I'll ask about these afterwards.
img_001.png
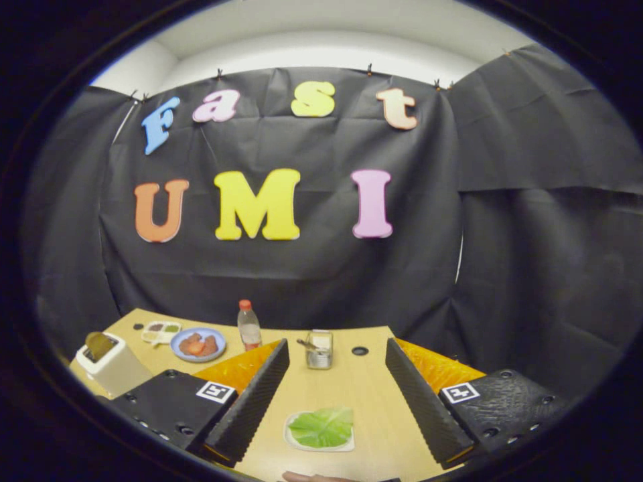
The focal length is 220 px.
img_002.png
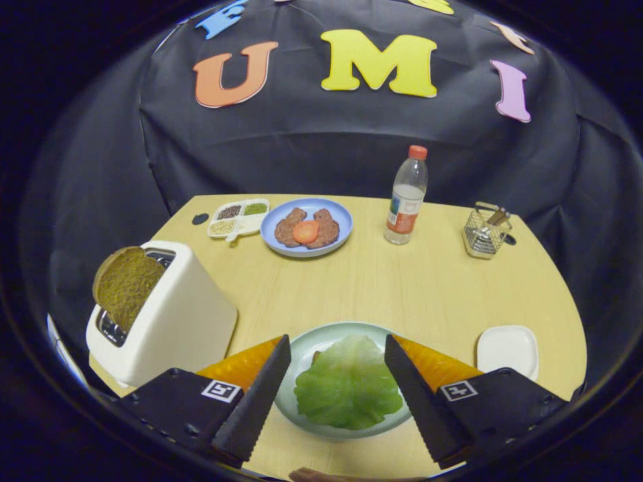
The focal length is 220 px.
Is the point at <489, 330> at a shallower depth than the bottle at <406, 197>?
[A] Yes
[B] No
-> [A]
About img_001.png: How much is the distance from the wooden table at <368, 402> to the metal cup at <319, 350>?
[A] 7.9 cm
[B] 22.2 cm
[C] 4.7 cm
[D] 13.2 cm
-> [B]
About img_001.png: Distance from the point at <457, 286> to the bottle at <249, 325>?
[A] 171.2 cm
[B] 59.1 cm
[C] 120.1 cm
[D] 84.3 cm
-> [D]
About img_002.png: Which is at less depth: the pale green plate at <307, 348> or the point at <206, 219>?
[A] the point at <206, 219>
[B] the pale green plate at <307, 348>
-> [B]
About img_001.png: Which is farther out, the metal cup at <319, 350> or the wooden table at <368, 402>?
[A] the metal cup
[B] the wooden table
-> [A]
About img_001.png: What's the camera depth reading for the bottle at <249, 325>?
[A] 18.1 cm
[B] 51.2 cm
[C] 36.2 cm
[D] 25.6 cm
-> [B]
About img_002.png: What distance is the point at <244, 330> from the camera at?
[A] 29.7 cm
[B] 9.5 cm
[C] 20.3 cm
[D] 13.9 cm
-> [A]
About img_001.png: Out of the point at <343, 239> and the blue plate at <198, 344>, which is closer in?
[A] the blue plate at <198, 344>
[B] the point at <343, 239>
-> [A]
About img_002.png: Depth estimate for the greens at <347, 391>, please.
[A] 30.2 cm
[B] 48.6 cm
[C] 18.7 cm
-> [C]
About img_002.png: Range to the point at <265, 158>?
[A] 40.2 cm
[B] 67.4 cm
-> [B]
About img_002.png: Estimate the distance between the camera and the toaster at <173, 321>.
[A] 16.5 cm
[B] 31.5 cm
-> [A]
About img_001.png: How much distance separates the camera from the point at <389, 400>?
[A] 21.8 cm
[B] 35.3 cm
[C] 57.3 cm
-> [B]
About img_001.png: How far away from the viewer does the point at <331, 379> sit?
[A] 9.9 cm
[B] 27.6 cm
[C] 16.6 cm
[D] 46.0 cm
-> [D]
